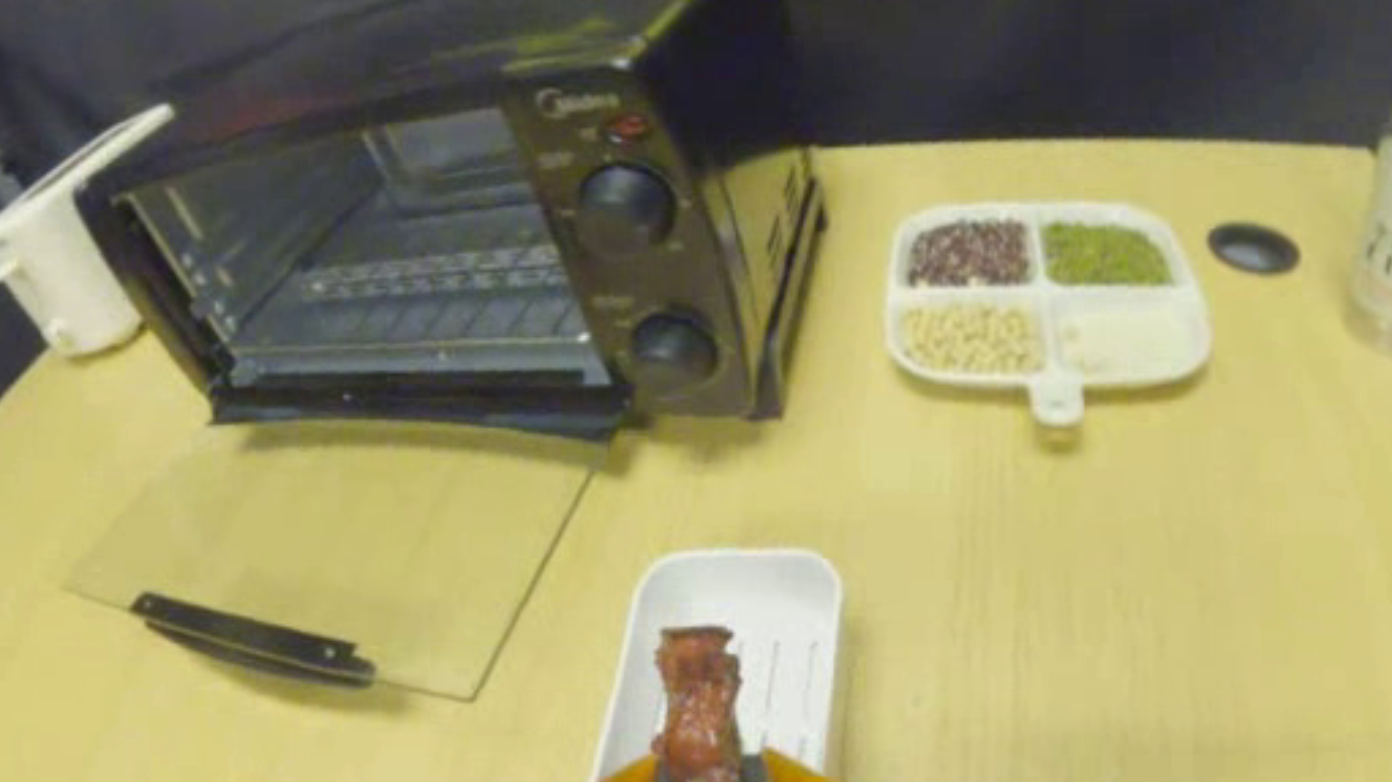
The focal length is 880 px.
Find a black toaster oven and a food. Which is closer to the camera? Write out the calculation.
Black toaster oven: pixel (456, 219), depth ≈ 54.1 cm
Food: pixel (952, 333), depth ≈ 40.9 cm
Depths: 40.9 < 54.1
Answer: food
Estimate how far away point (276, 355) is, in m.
0.473
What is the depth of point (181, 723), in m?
0.328
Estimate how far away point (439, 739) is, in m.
0.310
